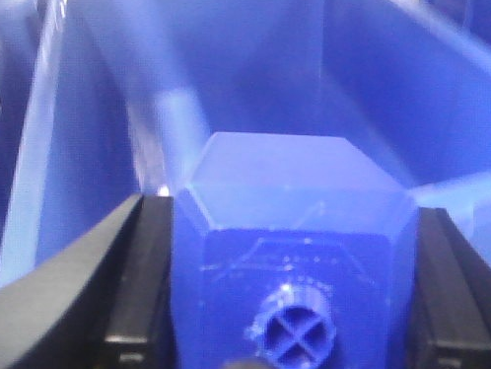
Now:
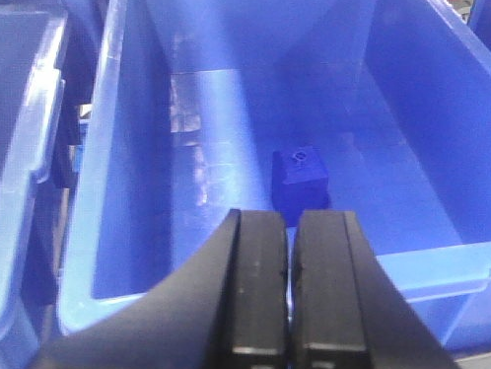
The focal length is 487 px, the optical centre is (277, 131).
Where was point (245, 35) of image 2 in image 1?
[197, 50]
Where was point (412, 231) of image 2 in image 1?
hidden
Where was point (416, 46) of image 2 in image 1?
[369, 34]
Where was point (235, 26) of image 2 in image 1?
[185, 42]
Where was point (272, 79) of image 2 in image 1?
[231, 93]
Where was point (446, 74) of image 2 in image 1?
[402, 51]
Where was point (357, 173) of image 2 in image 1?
hidden
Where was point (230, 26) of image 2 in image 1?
[180, 43]
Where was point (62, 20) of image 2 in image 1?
out of view
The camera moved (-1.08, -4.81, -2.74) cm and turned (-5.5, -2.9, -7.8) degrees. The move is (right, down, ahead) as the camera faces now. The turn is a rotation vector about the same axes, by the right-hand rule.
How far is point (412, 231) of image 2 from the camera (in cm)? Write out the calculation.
In image 1: hidden, so can't triangulate
Depth by eye ≈ 49.6 cm
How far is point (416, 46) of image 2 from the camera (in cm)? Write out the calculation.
In image 1: (369, 34)
Lens distortion: small
With the camera's turn undone = (369, 34) rotated by (5.5, 2.9, 7.8) degrees = (413, -1)
Shift in y = -1 − 46 = -47 px
Pixels from centre = -1 − 131 = -132 px
Depth = (focal length × move down − pixels from centre × move ahead) / shift = (487 × (-4.81) − (-132) × (-2.74)) / (-47) = (-2342.47 − 361.68) / (-47) = -2704.15 / (-47) = 57.5 cm
